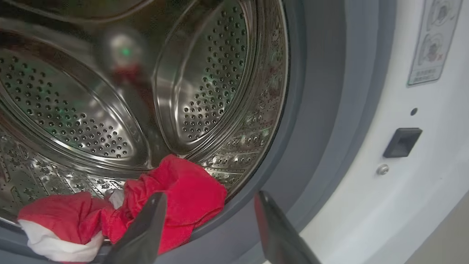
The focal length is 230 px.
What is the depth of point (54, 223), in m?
0.21
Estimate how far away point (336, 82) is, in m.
0.11
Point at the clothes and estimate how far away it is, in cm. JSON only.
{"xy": [181, 199], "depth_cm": 22.5}
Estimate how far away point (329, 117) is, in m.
0.12
